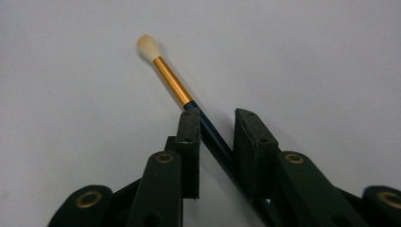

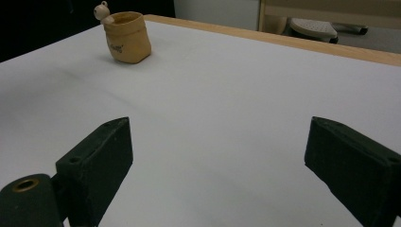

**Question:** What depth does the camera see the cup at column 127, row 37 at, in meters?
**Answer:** 0.37 metres or so.

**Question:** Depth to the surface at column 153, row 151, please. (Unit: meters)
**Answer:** Depth: 0.23 metres.

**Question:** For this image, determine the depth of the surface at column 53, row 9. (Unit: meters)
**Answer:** Estimated at 0.92 metres.

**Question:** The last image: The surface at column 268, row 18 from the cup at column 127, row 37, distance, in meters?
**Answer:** The distance is about 1.37 metres.

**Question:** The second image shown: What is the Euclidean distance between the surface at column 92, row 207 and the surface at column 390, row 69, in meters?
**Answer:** Close to 0.42 metres.

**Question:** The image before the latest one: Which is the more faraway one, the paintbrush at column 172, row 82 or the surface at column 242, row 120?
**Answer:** The paintbrush at column 172, row 82 is further away.

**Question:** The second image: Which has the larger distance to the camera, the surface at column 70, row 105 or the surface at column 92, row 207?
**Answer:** That would be the surface at column 70, row 105.

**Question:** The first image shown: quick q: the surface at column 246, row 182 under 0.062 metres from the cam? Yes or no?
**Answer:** no

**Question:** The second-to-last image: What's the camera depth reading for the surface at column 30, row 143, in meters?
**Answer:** Looks like 0.11 metres.

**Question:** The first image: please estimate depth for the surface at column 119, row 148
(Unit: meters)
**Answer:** Its depth is about 0.11 metres.

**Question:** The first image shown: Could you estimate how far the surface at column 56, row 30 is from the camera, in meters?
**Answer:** Its depth is about 0.14 metres.

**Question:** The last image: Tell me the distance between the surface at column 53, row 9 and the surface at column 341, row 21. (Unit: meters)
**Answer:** Around 1.49 metres, point to point.

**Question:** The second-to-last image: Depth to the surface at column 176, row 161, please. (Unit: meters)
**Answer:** The surface at column 176, row 161 sits about 0.07 metres away.

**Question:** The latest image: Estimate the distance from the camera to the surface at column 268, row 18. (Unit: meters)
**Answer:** The camera is 1.46 metres from the surface at column 268, row 18.

